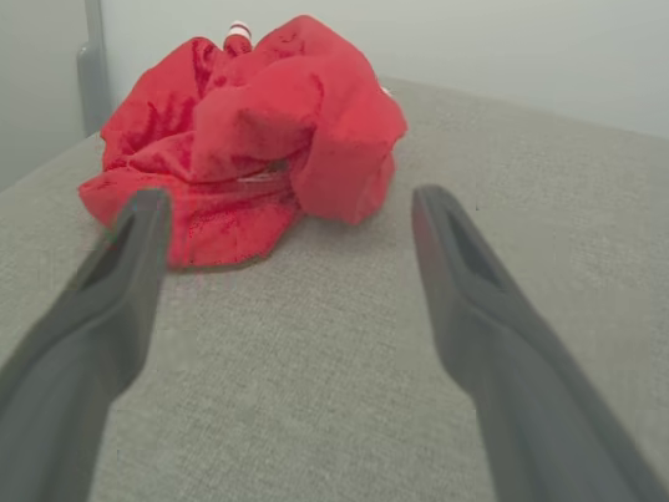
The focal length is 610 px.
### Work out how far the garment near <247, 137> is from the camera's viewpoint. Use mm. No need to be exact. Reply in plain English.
The garment near <247, 137> appears at a camera distance of 270mm.

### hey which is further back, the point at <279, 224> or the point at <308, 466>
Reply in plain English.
Between the point at <308, 466> and the point at <279, 224>, the one that lies farther from the camera is the point at <279, 224>.

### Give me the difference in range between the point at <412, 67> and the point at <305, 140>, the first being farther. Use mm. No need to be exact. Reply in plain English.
The additional distance from the camera to the point at <412, 67>, beyond the point at <305, 140>, is 426mm.

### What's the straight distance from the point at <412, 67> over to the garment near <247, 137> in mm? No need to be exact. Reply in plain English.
The point at <412, 67> and the garment near <247, 137> are 474mm apart.

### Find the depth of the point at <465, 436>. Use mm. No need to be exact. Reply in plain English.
Looking through the camera, the point at <465, 436> is about 244mm away.

